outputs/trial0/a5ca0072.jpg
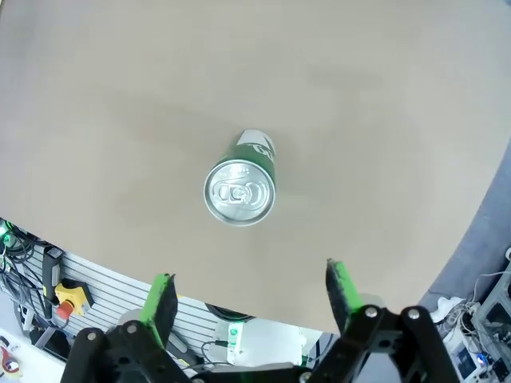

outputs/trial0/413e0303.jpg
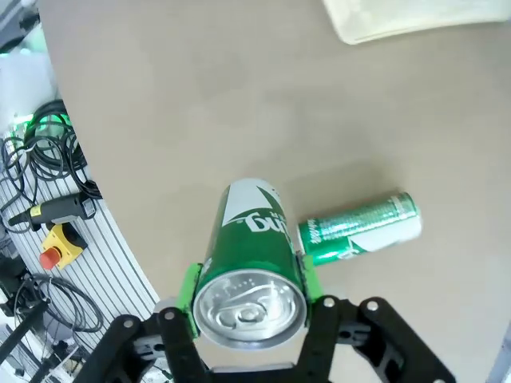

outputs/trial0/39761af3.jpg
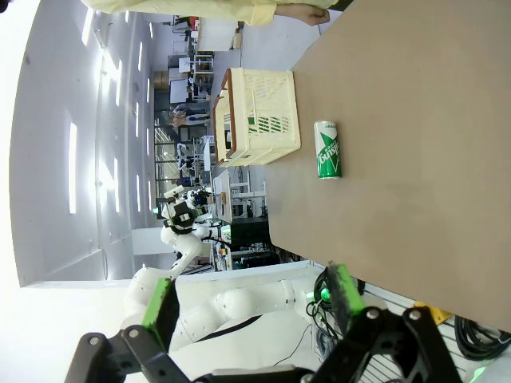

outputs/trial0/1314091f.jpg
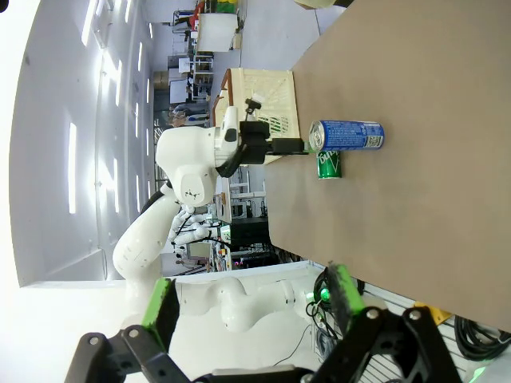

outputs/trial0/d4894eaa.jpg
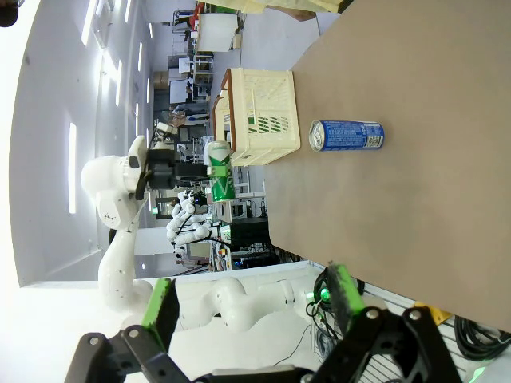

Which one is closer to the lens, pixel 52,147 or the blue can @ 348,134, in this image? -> The blue can @ 348,134
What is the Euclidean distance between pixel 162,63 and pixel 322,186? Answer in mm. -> Approximately 5557 millimetres
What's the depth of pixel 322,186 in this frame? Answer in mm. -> Approximately 729 millimetres
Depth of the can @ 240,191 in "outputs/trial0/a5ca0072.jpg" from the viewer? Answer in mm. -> Approximately 204 millimetres
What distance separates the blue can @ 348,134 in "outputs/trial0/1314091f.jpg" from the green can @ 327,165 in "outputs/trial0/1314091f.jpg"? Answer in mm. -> Approximately 167 millimetres
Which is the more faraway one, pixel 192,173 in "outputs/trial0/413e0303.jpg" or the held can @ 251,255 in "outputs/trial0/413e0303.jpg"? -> Pixel 192,173 in "outputs/trial0/413e0303.jpg"
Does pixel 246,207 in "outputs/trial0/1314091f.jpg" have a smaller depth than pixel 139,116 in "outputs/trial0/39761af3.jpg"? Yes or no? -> Yes
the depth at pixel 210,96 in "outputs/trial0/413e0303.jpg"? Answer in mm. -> Approximately 291 millimetres
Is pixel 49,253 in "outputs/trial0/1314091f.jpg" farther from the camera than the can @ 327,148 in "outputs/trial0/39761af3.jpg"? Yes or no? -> Yes
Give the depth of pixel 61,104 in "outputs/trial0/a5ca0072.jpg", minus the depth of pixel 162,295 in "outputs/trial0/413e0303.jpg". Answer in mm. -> -76 millimetres
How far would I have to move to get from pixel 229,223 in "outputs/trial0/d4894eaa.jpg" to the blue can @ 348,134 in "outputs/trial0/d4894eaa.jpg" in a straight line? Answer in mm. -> Approximately 2576 millimetres
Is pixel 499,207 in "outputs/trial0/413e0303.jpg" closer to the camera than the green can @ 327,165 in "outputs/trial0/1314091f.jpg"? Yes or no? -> Yes
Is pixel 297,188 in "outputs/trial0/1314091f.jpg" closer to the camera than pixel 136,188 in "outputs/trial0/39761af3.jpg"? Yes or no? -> Yes
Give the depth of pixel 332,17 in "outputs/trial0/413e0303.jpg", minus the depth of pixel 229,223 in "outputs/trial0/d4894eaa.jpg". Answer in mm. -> -2734 millimetres
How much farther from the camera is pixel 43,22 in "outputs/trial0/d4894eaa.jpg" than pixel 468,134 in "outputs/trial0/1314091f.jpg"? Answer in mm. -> 1621 millimetres
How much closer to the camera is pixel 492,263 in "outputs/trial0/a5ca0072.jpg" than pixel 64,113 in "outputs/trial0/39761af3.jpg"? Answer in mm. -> 1263 millimetres
